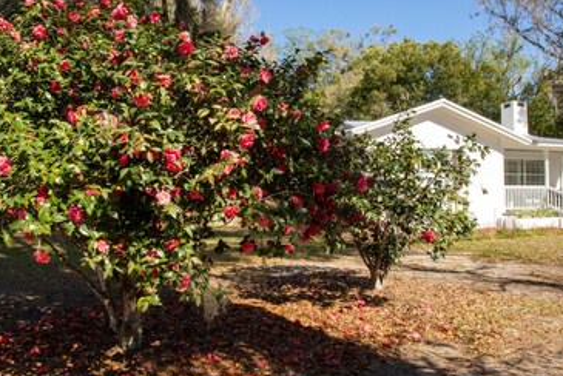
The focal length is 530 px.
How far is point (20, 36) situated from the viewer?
401 centimetres

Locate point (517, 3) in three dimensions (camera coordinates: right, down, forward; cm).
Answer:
(1367, -1072, 3092)

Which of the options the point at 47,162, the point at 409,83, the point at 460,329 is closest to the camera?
the point at 47,162

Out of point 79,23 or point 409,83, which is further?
point 409,83

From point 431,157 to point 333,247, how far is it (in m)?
2.56

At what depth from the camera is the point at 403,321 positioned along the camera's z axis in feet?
21.1

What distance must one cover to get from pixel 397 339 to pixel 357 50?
1565 inches

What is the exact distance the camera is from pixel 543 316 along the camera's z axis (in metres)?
6.74

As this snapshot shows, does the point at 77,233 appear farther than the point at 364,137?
No

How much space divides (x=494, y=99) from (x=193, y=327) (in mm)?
33172

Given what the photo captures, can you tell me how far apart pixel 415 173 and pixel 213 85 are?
3.95 meters

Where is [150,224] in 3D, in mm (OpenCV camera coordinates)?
(-912, 250, 3615)

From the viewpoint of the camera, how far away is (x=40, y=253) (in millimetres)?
3149

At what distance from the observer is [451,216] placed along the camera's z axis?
22.5 feet

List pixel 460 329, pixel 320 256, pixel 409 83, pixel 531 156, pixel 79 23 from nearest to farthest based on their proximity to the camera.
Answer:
pixel 79 23 → pixel 460 329 → pixel 320 256 → pixel 531 156 → pixel 409 83

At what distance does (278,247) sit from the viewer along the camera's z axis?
169 inches

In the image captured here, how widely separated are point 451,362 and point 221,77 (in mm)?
3464

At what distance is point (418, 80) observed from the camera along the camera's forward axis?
112 feet

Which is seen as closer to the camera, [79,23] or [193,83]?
[193,83]

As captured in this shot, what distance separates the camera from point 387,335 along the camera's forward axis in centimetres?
589

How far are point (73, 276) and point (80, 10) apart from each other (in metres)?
6.47

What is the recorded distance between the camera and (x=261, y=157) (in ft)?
13.9

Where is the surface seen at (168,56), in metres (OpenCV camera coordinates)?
(-0.89, -1.04, 4.08)
